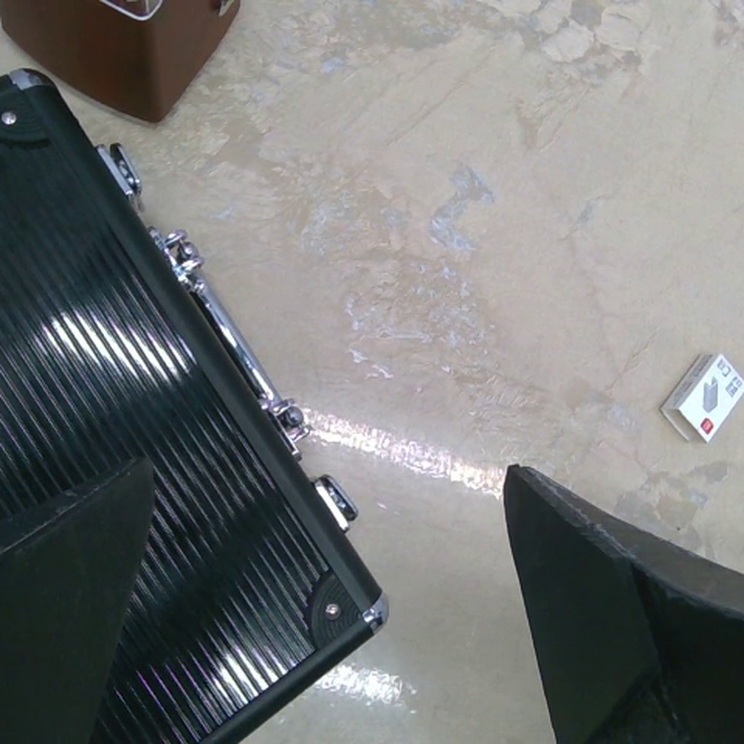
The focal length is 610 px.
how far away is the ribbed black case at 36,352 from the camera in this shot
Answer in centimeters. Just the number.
24.4
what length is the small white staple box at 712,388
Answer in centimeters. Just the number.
5.5
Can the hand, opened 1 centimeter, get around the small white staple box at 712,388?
No
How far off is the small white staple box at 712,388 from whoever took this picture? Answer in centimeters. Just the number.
38.3
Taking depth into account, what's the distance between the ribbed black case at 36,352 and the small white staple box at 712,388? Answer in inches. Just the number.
15.1
